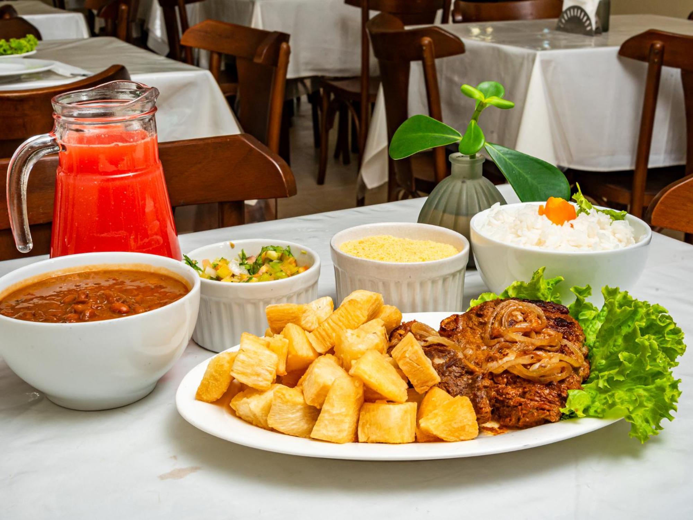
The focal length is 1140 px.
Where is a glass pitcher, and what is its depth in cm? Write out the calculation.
Location: (99, 174)
Edges: (98, 249), (101, 84)
Size in the image = √((101 - 98)² + (249 - 84)²) = 165 px
Physical size ≈ 14.3 cm
Distance = focal length × physical size / size in the image = 1140 × 14.3 / 165 = 98.8 cm
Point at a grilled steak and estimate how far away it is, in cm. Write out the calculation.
Location: (505, 384)
Edges: (390, 338), (580, 382)
Size in the image = √((580 - 390)² + (382 - 338)²) = 195 px
Physical size ≈ 14.2 cm
Distance = focal length × physical size / size in the image = 1140 × 14.2 / 195 = 83.0 cm
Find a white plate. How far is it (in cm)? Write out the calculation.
Location: (366, 451)
Edges: (178, 409), (615, 420)
Size in the image = √((615 - 178)² + (420 - 409)²) = 437 px
Physical size ≈ 30.1 cm
Distance = focal length × physical size / size in the image = 1140 × 30.1 / 437 = 78.5 cm
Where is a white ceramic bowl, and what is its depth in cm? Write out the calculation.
Location: (560, 262)
Edges: (475, 258), (644, 265)
Size in the image = √((644 - 475)² + (265 - 258)²) = 169 px
Physical size ≈ 14.7 cm
Distance = focal length × physical size / size in the image = 1140 × 14.7 / 169 = 99.2 cm
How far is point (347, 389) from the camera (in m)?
0.790
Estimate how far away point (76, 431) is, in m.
0.850
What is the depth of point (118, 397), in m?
0.865
